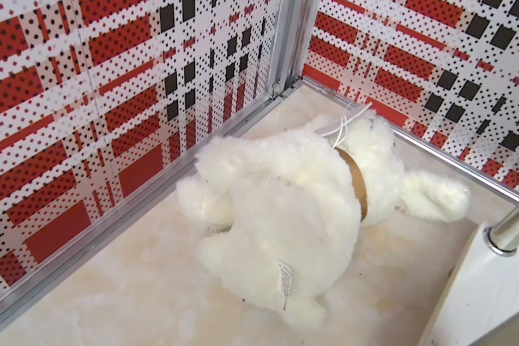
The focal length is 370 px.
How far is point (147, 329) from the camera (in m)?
0.32
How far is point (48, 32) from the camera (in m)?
0.27
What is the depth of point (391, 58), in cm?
51.6
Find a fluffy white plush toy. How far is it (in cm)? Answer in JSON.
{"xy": [282, 197], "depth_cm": 26.8}
